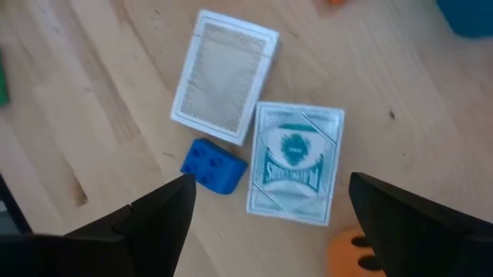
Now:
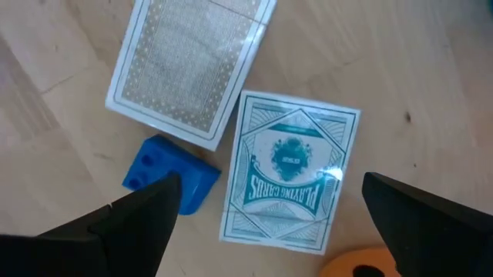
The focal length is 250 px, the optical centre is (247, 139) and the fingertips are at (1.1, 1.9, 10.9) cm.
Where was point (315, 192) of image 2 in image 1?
[315, 174]
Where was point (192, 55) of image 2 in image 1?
[223, 82]
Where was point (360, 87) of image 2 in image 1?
[349, 94]
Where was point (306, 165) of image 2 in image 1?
[307, 153]
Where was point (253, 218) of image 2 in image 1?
[271, 195]
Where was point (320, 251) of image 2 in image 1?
[324, 223]
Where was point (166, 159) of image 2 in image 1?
[208, 154]
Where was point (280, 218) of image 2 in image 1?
[290, 195]
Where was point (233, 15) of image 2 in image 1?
[249, 53]
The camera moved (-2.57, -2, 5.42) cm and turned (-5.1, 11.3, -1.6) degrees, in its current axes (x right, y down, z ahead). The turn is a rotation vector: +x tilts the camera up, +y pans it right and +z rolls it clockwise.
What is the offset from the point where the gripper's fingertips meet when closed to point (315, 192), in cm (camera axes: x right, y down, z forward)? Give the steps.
Match in image 1: (315, 174)
Lens distortion: small
Without the rotation = (315, 174) rotated by (5.1, -11.3, 1.6) degrees = (263, 152)
Shift in x = 263 - 315 = -52 px
Pixels from centre = 263 - 247 = 16 px
Depth = (focal length * move right - pixels from centre * move ahead) / shift = (250 * (-2.57) - 16 * 5.42) / (-52) = (-642.5 - 86.72) / (-52) = -729.22 / (-52) = 14.0 cm
Right of the camera = (x - centre x) * depth / focal length = (315 - 247) * 14.0 / 250 = 3.8 cm
Down from the camera = (y - centre y) * depth / focal length = (192 - 139) * 14.0 / 250 = 3.0 cm
Offset = (right, down, depth) - fingertips = (3.8, 3.0, 14.0) - (1.1, 1.9, 10.9) = (2.7, 1.1, 3.1) cm
Between the fingers? no
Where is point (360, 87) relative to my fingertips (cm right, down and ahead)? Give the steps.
Match in image 1: (349, 94)
Lens distortion: small
Without the rotation = (349, 94) rotated by (5.1, -11.3, 1.6) degrees = (298, 76)
Shift in x = 298 - 360 = -62 px
Pixels from centre = 298 - 247 = 51 px
Depth = (focal length * move right - pixels from centre * move ahead) / shift = (250 * (-2.57) - 51 * 5.42) / (-62) = (-642.5 - 276.42) / (-62) = -918.92 / (-62) = 14.8 cm
Right of the camera = (x - centre x) * depth / focal length = (360 - 247) * 14.8 / 250 = 6.7 cm
Down from the camera = (y - centre y) * depth / focal length = (87 - 139) * 14.8 / 250 = -3.1 cm
Offset = (right, down, depth) - fingertips = (6.7, -3.1, 14.8) - (1.1, 1.9, 10.9) = (5.6, -5.0, 3.9) cm
Between the fingers? no
